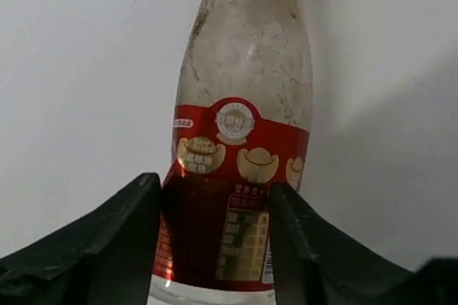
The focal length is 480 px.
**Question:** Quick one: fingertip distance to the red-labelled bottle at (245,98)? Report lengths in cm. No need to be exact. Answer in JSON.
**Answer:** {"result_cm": 3}

